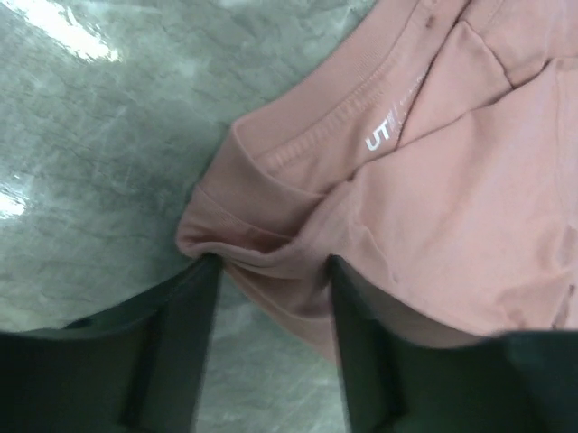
I'm wondering how far the pink t-shirt at (433, 180) is from point (228, 161). Use inches. 4.5 inches
Which is closest to the camera between point (228, 161) and point (360, 192)? point (228, 161)
How far back from the lens is the pink t-shirt at (433, 180)? Use inches. 7.5 inches
If I drew a straight line from point (81, 86) to point (73, 188), how long would it be? Use inches. 1.3 inches
Point (285, 190) is it farther from camera than point (81, 86)? Return a boolean. true
What distance is there between point (360, 192) and point (285, 190)? Use inches. 1.5 inches
What is the direct line distance between point (442, 331) and point (72, 266)? Use inches. 4.9 inches
